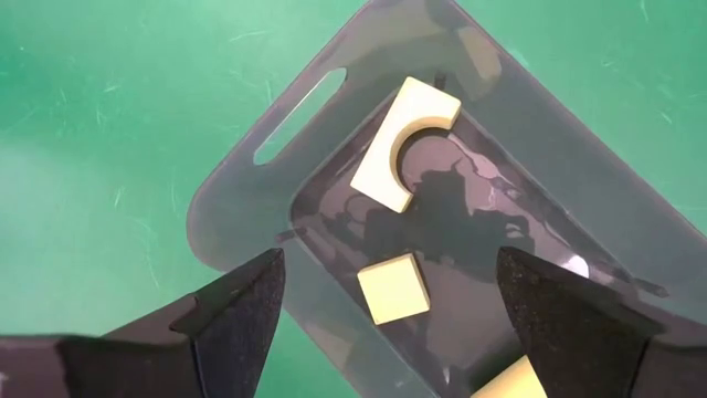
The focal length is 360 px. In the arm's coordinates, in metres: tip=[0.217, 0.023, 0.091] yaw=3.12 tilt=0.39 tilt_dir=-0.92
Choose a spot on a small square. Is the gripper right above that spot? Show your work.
Small square: at (389, 280)
Spot straight below the gripper: (416, 226)
Offset right in the image ≈ -0.012 m
Offset up in the image ≈ -0.027 m
Image right, in the arm's axes = (cos(yaw), sin(yaw)) = (cos(3.12), sin(3.12)) = (-1.000, 0.022)
Image up, in the arm's axes = (-sin(yaw), cos(yaw)) = (-0.022, -1.000)
Move = offset right * image right + offset up * image up = -0.012 * (-1.000, 0.022) + (-0.027) * (-0.022, -1.000) = (0.013, 0.027) m
Goal = tip + move = (0.217, 0.023) + (0.013, 0.027) = (0.230, 0.050) m
Distance to move = sqrt(0.013^2 + 0.027^2) = 0.030 m
Lined up (within 0.02 m)? 0.030 >= 0.02, so no
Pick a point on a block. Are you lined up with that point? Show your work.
Block: at (425, 108)
Spot straight below the gripper: (416, 226)
Offset right in the image ≈ 0.006 m
Offset up in the image ≈ 0.059 m
Image right, in the arm's axes = (cos(yaw), sin(yaw)) = (cos(3.12), sin(3.12)) = (-1.000, 0.022)
Image up, in the arm's axes = (-sin(yaw), cos(yaw)) = (-0.022, -1.000)
Move = offset right * image right + offset up * image up = 0.006 * (-1.000, 0.022) + 0.059 * (-0.022, -1.000) = (-0.007, -0.059) m
Goal = tip + move = (0.217, 0.023) + (-0.007, -0.059) = (0.210, -0.036) m
Distance to move = sqrt((-0.007)^2 + (-0.059)^2) = 0.059 m
Lined up (within 0.02 m)? 0.059 >= 0.02, so no
